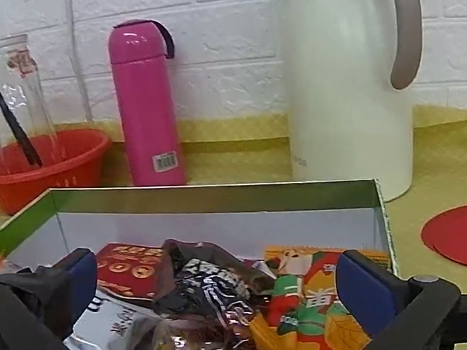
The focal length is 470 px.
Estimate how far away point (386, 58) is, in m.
0.40
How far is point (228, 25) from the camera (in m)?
0.55
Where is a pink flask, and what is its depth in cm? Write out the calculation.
Location: (142, 45)
Opposite edges: (118, 105), (172, 101)
Apparent size = sqrt((172 - 118)**2 + (105 - 101)**2) = 54 px
Real size ~ 6.2 cm
Distance = focal length * real size / apparent size = 470 * 6.2 / 54 = 54.0 cm
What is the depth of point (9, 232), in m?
0.34
